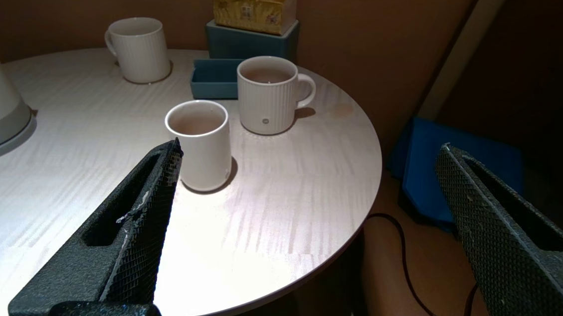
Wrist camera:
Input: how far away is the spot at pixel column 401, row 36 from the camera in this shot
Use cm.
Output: Roughly 62.7 centimetres.
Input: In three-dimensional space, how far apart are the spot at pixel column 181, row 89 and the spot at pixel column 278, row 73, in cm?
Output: Roughly 18.4 centimetres.
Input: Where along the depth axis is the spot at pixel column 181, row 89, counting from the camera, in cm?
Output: Roughly 57.6 centimetres.
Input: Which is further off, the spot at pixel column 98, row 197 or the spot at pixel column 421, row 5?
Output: The spot at pixel column 421, row 5.
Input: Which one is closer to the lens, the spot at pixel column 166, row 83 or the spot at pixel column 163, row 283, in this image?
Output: The spot at pixel column 163, row 283.
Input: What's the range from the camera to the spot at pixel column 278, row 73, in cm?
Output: Roughly 51.0 centimetres.
